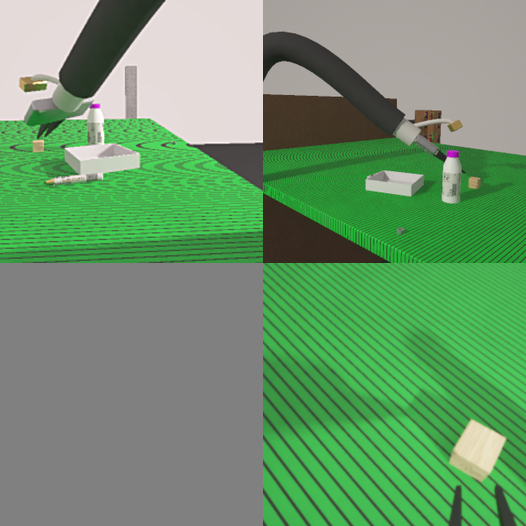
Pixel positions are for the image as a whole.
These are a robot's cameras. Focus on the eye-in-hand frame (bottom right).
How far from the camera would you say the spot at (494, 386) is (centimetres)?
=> 18.5 centimetres.
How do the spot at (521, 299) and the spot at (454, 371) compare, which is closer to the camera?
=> The spot at (454, 371).
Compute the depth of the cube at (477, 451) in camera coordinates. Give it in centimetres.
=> 13.1 centimetres.
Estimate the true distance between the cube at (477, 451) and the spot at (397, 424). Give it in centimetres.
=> 6.9 centimetres.
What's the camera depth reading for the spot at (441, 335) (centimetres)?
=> 22.7 centimetres.
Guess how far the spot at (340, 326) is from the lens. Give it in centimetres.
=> 24.7 centimetres.
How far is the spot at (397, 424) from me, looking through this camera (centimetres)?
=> 17.9 centimetres.
